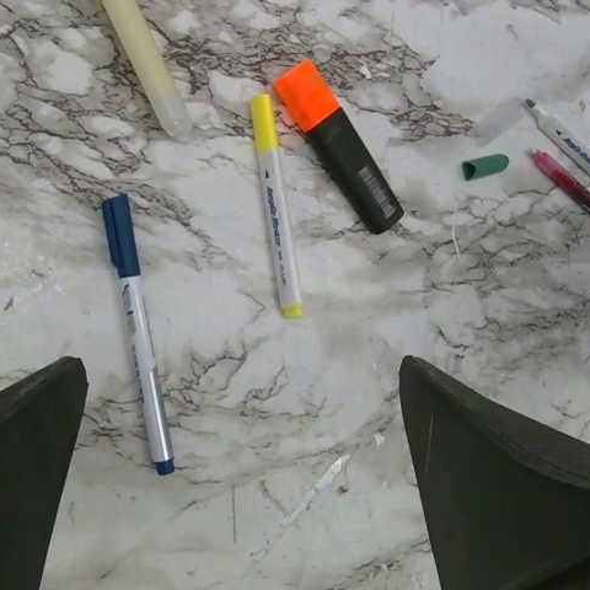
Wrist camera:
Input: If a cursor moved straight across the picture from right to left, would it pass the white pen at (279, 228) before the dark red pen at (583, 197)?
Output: no
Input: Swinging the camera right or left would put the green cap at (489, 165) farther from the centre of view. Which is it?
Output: left
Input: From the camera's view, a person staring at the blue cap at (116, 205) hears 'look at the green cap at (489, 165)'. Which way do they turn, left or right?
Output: right
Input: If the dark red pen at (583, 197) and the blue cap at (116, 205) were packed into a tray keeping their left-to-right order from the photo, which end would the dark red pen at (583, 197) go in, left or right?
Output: right
